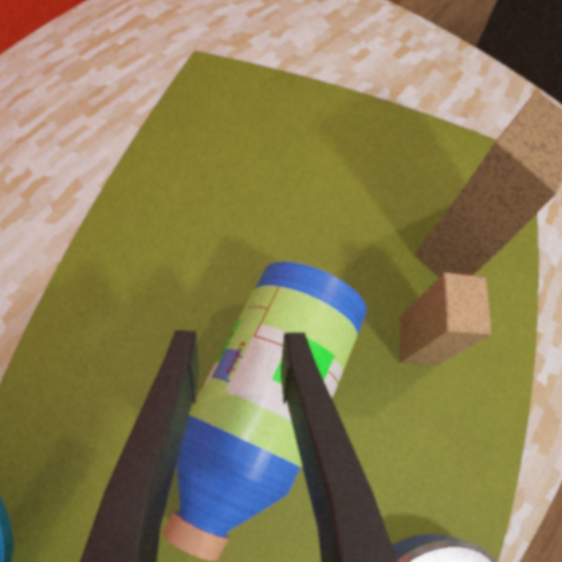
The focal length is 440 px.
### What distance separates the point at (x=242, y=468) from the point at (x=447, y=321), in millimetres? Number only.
117

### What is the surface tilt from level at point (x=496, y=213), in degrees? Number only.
90

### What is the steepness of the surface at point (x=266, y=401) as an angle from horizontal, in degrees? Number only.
2

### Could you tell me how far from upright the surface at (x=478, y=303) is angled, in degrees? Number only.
90

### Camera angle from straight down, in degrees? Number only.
24

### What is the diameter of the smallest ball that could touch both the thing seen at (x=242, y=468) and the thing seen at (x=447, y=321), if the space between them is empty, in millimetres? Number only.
32

